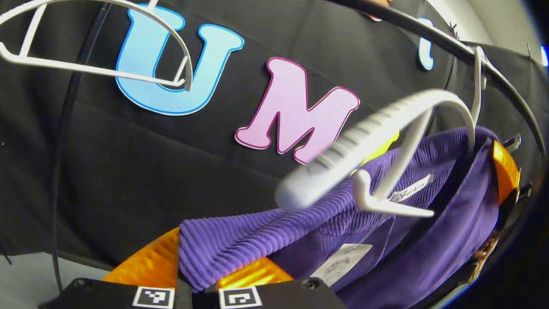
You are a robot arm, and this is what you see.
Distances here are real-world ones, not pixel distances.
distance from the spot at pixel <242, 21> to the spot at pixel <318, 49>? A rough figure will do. 0.26 meters
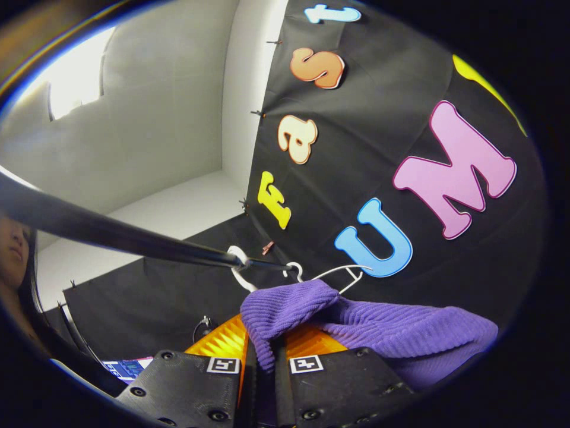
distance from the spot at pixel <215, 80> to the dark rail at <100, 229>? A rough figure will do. 2.22 meters
